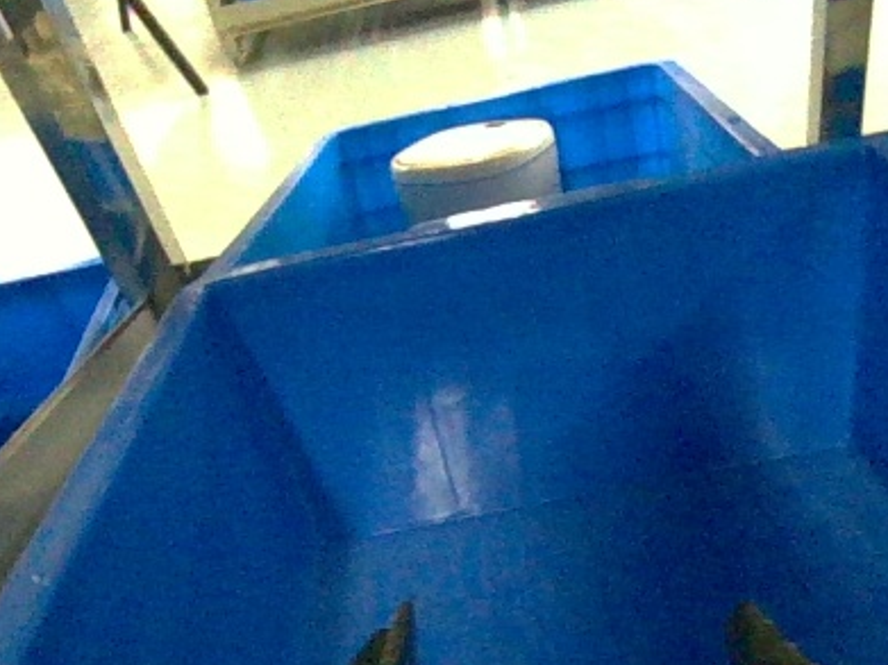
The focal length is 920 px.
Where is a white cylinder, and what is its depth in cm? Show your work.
Position in the image: (468, 166)
Opposite edges: (396, 184), (556, 150)
Size in pixels = sqrt((556 - 396)^2 + (184 - 150)^2) = 164 px
Physical size ≈ 13.8 cm
Distance from the camera = focal length * physical size / size in pixels = 920 * 13.8 / 164 = 77.4 cm
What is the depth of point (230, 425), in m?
0.426
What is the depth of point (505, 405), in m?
0.500
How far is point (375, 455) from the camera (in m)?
0.514
